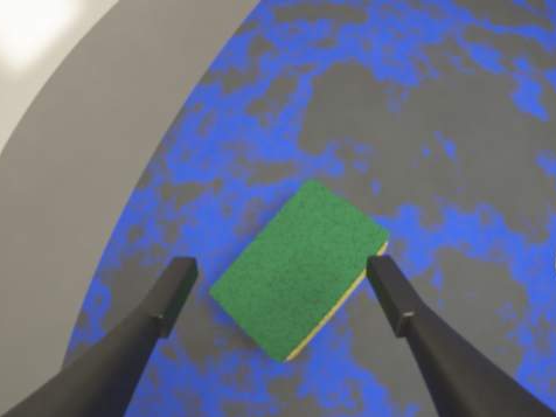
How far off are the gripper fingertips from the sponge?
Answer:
~5.5 cm
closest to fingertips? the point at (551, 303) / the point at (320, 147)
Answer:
the point at (320, 147)
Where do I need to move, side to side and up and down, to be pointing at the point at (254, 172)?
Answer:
2.2 cm left, 1.3 cm up
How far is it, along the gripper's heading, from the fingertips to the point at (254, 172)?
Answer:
~13.6 cm
